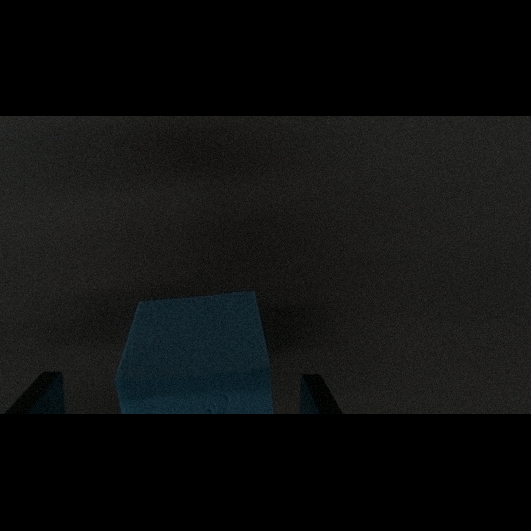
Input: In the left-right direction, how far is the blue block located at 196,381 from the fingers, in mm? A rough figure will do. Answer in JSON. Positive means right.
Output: {"right_mm": 6}
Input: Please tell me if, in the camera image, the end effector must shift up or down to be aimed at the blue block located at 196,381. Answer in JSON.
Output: {"answer": "up"}
